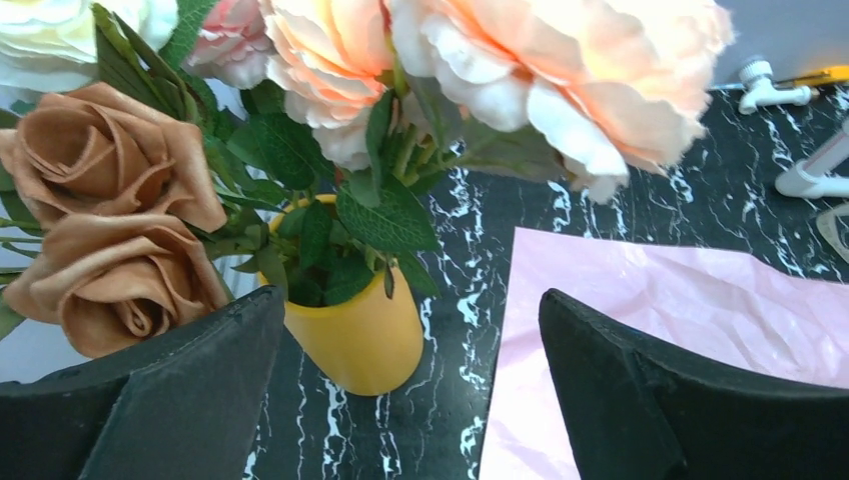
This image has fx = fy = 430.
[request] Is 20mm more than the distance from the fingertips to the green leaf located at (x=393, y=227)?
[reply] Nope.
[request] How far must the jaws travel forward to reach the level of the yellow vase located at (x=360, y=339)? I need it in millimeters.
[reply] 63mm.
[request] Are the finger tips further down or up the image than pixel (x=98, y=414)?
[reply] Up.
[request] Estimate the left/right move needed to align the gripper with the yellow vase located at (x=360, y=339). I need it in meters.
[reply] 0.04m left.
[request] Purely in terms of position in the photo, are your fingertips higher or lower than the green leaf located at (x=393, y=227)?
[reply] Lower.
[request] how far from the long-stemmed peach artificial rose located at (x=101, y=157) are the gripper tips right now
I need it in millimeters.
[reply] 98mm.
